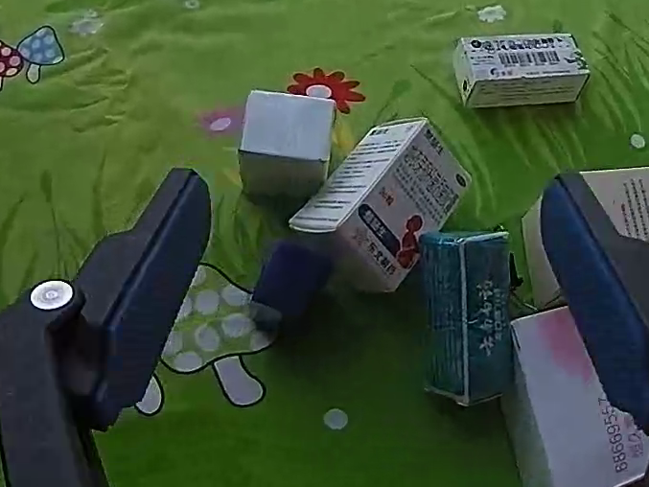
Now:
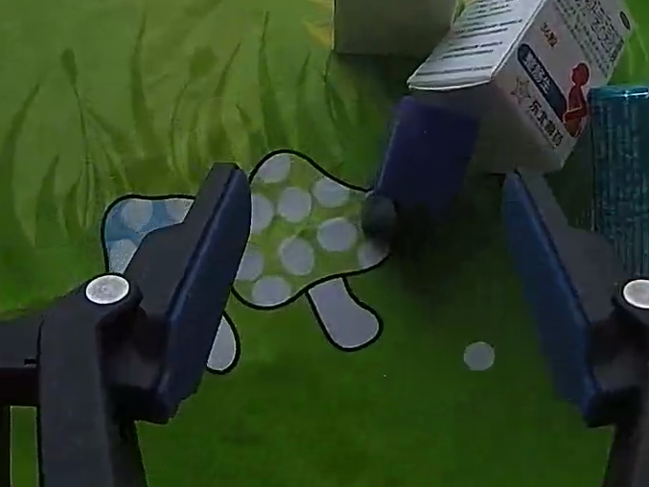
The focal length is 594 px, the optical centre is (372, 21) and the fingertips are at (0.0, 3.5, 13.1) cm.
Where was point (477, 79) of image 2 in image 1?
[328, 227]
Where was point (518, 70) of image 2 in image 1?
[357, 223]
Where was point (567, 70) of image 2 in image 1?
[402, 221]
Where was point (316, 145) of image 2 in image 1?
[225, 261]
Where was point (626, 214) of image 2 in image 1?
[439, 325]
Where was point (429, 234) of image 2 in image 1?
[303, 330]
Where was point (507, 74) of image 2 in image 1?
[349, 225]
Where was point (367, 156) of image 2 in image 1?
[257, 275]
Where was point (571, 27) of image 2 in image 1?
[408, 190]
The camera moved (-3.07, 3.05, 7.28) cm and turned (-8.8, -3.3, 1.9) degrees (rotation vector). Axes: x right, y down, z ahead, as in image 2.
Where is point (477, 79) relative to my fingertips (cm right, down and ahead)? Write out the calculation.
In image 1: (328, 227)
Lens distortion: small
Corrected for the turn = (328, 227) rotated by (8.8, 3.3, -1.9) degrees = (369, 130)
Disparity in x = 369 − 477 = -108 px
Pixels from centre = 369 − 372 = -3 px
Depth = (focal length × move right − pixels from centre × move ahead) / disparity = (594 × (-3.07) − (-3) × 7.28) / (-108) = (-1823.58 − (-21.84)) / (-108) = -1801.74 / (-108) = 16.7 cm
Right of the camera = (x − centre x) × depth / focal length = (477 − 372) × 16.7 / 594 = 3.0 cm
Down from the camera = (y − centre y) × depth / focal length = (79 − 21) × 16.7 / 594 = 1.6 cm
Offset = (right, down, depth) − fingertips = (3.0, 1.6, 16.7) − (0.0, 3.5, 13.1) = (3.0, -1.9, 3.6) cm
If I closed now, would that point be between the fingertips? no
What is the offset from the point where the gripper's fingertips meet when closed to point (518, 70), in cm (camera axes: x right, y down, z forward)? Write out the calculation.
In image 1: (357, 223)
Lens distortion: small
Corrected for the turn = (357, 223) rotated by (8.8, 3.3, -1.9) degrees = (396, 125)
Disparity in x = 396 − 518 = -122 px
Pixels from centre = 396 − 372 = 24 px
Depth = (focal length × move right − pixels from centre × move ahead) / disparity = (594 × (-3.07) − 24 × 7.28) / (-122) = (-1823.58 − 174.72) / (-122) = -1998.3 / (-122) = 16.4 cm
Right of the camera = (x − centre x) × depth / focal length = (518 − 372) × 16.4 / 594 = 4.0 cm
Down from the camera = (y − centre y) × depth / focal length = (70 − 21) × 16.4 / 594 = 1.4 cm
Offset = (right, down, depth) − fingertips = (4.0, 1.4, 16.4) − (0.0, 3.5, 13.1) = (4.0, -2.1, 3.3) cm
If I closed now, would that point be between the fingertips? no
